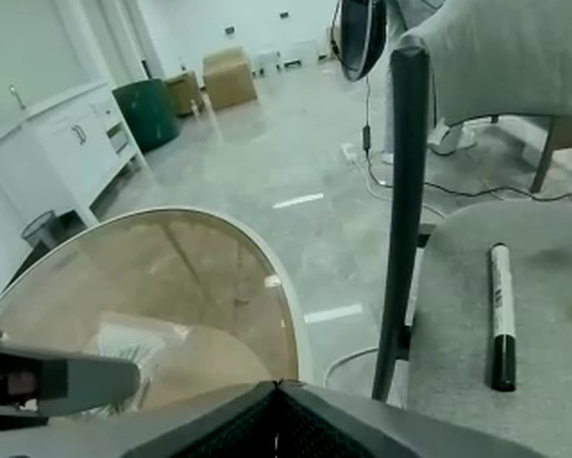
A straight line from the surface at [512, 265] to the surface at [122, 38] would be 4.515 m long.
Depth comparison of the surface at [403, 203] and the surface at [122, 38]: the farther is the surface at [122, 38].
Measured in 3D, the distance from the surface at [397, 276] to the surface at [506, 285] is 0.103 m.
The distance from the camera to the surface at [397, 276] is 0.188 m.
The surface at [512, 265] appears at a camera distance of 0.216 m.
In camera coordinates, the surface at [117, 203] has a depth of 1.740 m.
